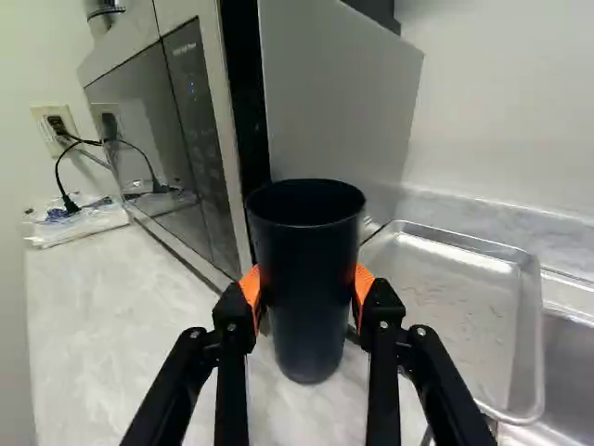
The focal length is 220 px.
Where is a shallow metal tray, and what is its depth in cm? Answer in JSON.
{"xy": [469, 287], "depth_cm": 33.0}
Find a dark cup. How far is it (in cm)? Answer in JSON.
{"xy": [306, 290], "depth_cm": 13.8}
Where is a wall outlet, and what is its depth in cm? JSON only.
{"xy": [52, 118], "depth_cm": 48.7}
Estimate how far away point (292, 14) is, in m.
0.158
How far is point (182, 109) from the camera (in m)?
0.193
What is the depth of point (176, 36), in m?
0.161
